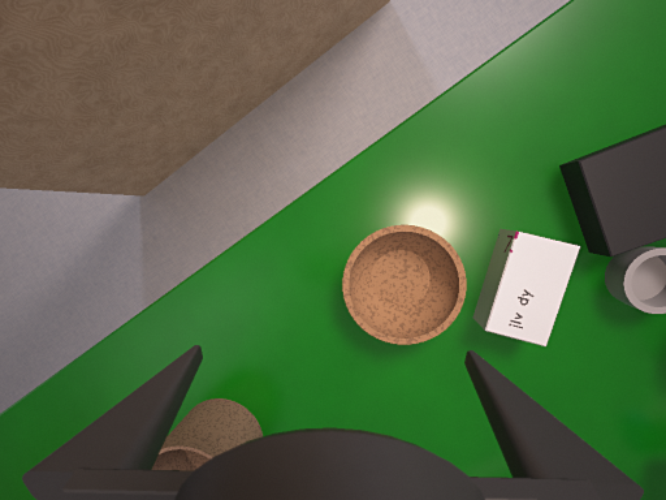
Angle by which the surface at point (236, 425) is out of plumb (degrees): 0
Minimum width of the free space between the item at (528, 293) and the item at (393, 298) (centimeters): 1.9
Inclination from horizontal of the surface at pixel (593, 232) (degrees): 90
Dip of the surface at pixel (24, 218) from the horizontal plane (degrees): 0
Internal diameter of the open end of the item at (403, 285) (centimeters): 7.3
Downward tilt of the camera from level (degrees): 81
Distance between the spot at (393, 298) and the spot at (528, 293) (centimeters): 8.9
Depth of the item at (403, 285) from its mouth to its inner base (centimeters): 2.4
